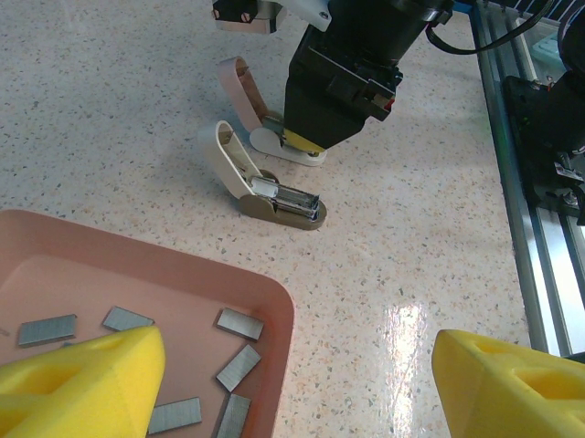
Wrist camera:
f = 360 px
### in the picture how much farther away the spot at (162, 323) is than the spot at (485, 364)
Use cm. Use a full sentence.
Along the depth axis, the spot at (162, 323) lies beyond the spot at (485, 364) by 14.5 cm.

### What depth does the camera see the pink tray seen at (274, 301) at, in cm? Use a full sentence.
The camera sees the pink tray seen at (274, 301) at a depth of 20.7 cm.

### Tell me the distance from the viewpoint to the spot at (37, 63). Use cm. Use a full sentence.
The camera sees the spot at (37, 63) at a depth of 32.1 cm.

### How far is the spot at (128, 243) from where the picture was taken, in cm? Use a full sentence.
From where the picture was taken, the spot at (128, 243) is about 19.9 cm away.

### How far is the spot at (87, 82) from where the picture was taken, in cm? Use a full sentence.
Relative to the camera, the spot at (87, 82) sits at a depth of 31.8 cm.

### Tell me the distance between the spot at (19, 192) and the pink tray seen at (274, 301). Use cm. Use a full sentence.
A string stretched from the spot at (19, 192) to the pink tray seen at (274, 301) would measure 19.9 cm.

